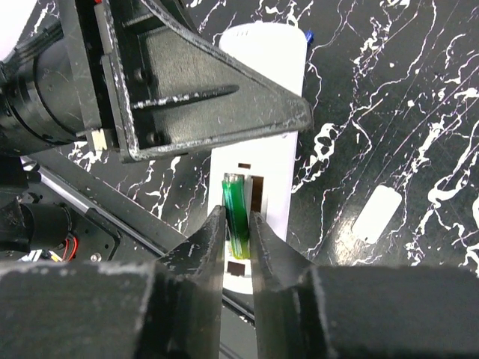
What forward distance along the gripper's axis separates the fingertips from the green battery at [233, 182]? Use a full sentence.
To be level with the green battery at [233, 182], the gripper must still advance 1.3 cm.
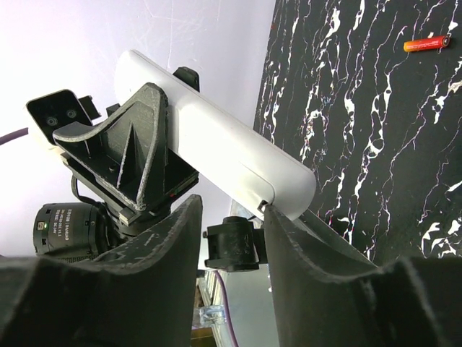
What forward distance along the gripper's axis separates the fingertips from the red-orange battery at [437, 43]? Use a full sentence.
To be level with the red-orange battery at [437, 43], the gripper must still advance 19.1 cm.
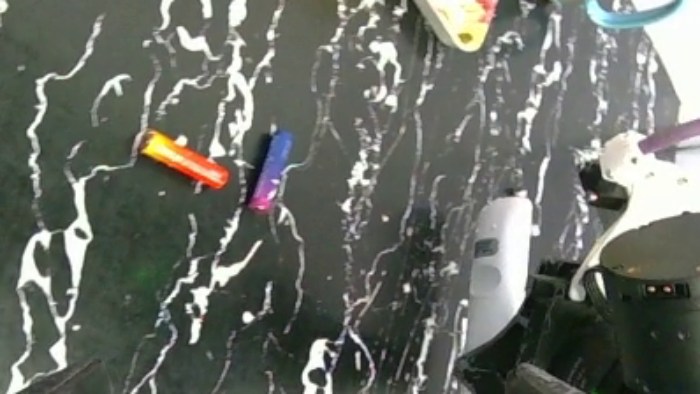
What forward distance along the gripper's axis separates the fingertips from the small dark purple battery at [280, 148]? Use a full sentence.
To be level with the small dark purple battery at [280, 148], the gripper must still advance 19.6 cm.
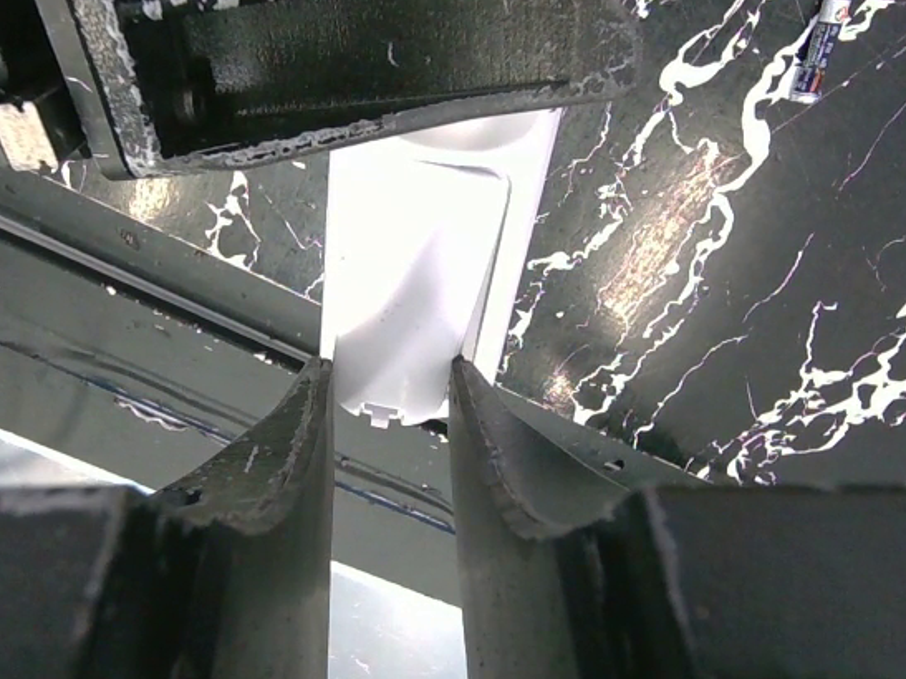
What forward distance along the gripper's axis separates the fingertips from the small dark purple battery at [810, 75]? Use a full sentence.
To be level with the small dark purple battery at [810, 75], the gripper must still advance 16.6 cm.
